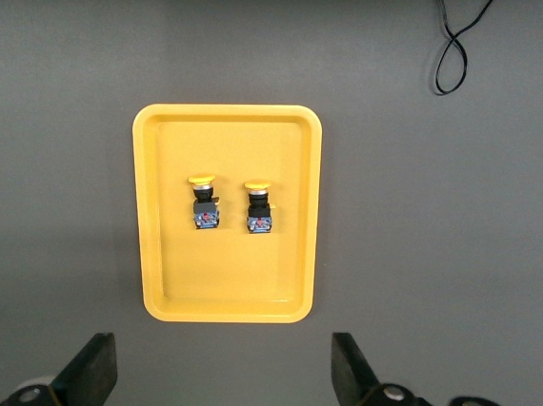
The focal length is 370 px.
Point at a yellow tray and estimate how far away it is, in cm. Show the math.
Location: (226, 274)
Edges: (224, 322), (227, 105)
Apparent span = √((227 − 224)² + (322 − 105)²) = 217 px
Physical span ≈ 33.2 cm
Distance from the camera = focal length × physical span ÷ apparent span = 370 × 33.2 ÷ 217 = 56.6 cm
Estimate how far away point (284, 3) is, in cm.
50.2
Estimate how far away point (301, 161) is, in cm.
54.8
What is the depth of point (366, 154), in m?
0.55
